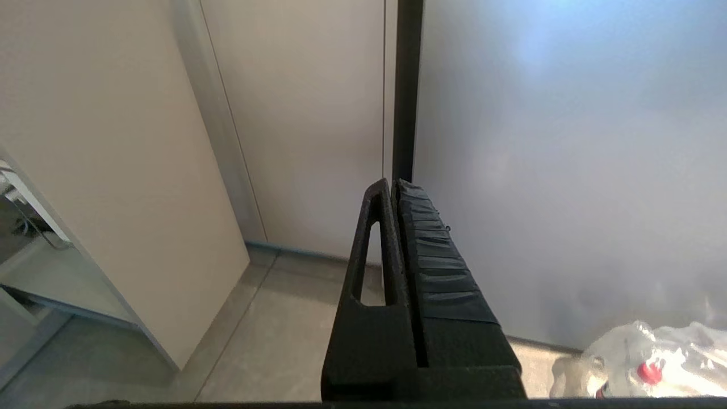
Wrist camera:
Prompt: Camera-to-tiled floor @ (272, 340) range?
Response: 882 millimetres.

Prompt: Determine whether the fridge door @ (568, 158) or the beige cabinet panel @ (306, 113) is closer to the camera.
Response: The fridge door.

Prompt: Report the depth value at the spot at (418, 38).
Response: 480 millimetres.

Prompt: What distance separates the spot at (309, 149) from the camera?
Response: 736 millimetres.

Prompt: What's the length of the vector from the fridge door @ (568, 158) to the beige cabinet panel @ (306, 113)?
Response: 447 millimetres.

Prompt: How far does the camera sit from the spot at (362, 115)?
Response: 658 millimetres.

